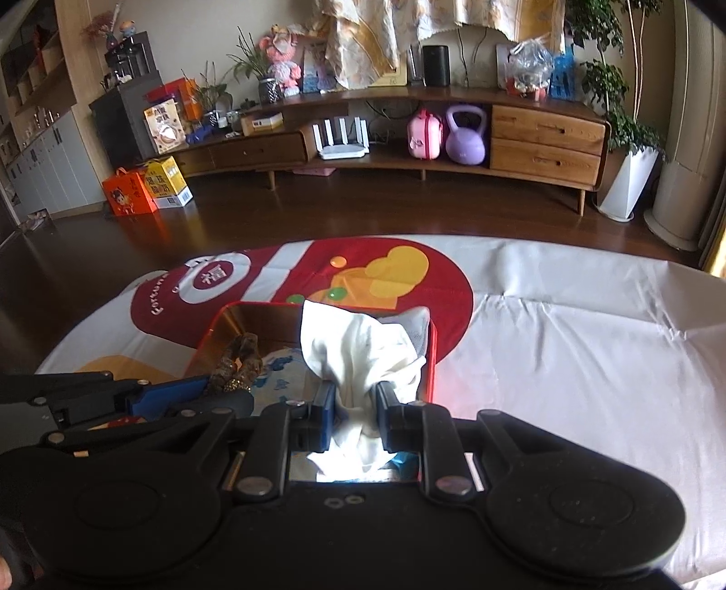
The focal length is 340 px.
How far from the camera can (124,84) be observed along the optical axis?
1.373 metres

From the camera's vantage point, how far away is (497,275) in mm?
356

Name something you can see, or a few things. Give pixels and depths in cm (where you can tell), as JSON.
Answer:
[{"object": "open red box", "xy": [431, 363]}, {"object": "cream-white cloth", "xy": [363, 354], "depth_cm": 14.6}]

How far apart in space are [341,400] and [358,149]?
1611mm

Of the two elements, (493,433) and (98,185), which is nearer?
(493,433)

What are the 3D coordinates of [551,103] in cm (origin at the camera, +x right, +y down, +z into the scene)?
(83.1, -87.1, 105.6)

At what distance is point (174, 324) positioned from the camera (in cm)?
36.9

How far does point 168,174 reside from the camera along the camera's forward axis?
1.648 m

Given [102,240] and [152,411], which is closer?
[152,411]

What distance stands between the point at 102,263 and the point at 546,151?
235.9 cm

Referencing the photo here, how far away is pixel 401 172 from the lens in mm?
1651

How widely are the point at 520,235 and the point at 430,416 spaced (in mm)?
1322

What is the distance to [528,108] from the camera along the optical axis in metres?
1.026

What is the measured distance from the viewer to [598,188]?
111.8cm

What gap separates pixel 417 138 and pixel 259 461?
1492mm

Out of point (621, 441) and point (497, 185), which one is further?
point (497, 185)

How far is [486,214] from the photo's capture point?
1.323 metres

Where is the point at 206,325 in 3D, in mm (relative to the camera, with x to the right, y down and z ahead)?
(-170, 18, 361)
